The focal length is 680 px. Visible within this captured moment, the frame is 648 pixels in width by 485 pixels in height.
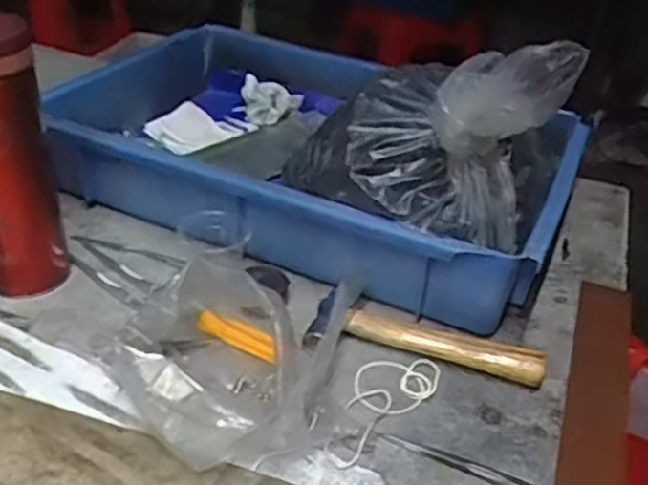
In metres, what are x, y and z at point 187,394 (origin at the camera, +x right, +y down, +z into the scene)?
(-0.079, 0.088, 0.394)

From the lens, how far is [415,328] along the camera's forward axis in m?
0.47

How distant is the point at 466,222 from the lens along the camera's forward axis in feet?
1.46

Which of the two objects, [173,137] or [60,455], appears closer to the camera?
[60,455]

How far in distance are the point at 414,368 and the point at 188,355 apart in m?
0.15

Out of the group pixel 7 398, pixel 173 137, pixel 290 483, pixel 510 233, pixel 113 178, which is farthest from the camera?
pixel 173 137

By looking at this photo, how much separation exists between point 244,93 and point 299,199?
325 mm

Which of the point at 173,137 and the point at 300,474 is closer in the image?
the point at 300,474

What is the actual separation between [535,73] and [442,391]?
20.7 cm

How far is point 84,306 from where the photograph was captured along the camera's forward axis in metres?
0.49

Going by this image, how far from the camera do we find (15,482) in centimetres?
36.4

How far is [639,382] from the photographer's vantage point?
1.17 meters

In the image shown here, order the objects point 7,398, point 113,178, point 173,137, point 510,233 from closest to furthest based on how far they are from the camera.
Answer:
point 7,398 < point 510,233 < point 113,178 < point 173,137

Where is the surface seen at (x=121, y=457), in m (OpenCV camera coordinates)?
(-0.114, 0.121, 0.383)

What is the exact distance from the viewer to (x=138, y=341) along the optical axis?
397mm

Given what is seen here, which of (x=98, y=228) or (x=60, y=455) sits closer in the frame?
(x=60, y=455)

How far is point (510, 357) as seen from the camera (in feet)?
1.48

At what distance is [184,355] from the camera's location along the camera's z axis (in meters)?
0.45

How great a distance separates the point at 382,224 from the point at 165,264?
18.2 cm

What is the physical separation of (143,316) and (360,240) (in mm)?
159

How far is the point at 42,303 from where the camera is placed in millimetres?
485

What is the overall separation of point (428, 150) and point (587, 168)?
2433 millimetres

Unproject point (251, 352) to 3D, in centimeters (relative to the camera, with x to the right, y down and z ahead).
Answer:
(-4.8, 7.4, 45.6)
